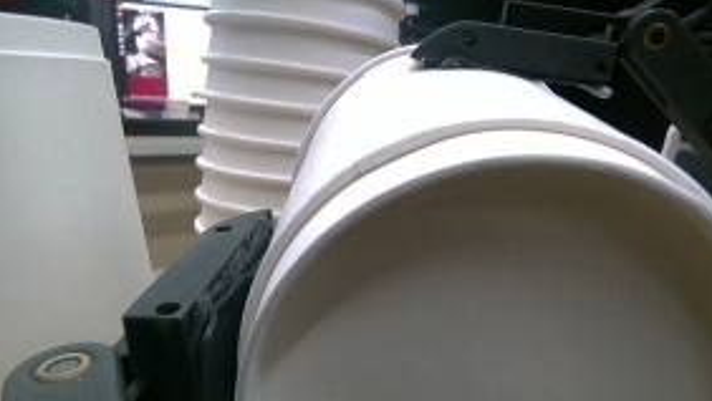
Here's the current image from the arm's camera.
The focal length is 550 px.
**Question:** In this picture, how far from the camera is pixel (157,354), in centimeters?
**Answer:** Somewhere near 7.3 centimeters.

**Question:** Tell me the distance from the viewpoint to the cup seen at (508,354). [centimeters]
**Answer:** Looks like 7.1 centimeters.

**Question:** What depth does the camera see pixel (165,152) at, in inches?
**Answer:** Around 65.0 inches.

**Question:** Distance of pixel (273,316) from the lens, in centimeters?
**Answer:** The depth is 7.3 centimeters.

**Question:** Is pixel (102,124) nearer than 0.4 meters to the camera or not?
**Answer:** Yes

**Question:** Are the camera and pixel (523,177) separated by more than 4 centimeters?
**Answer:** Yes

